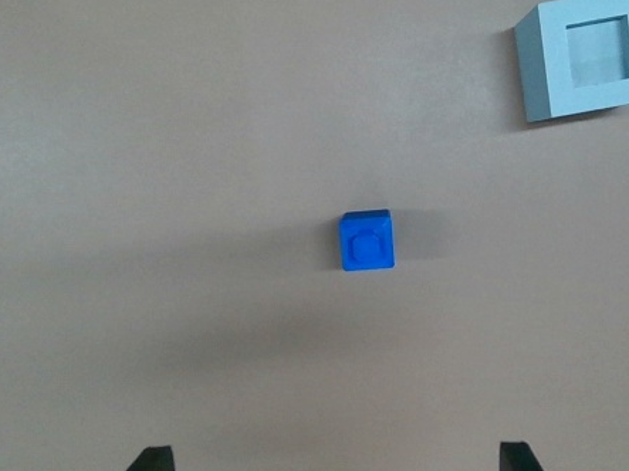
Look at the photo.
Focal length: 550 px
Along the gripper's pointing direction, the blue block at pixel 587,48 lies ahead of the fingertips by 32.1 centimeters.
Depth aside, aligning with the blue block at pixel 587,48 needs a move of 18.1 centimeters to the right and 18.2 centimeters up.
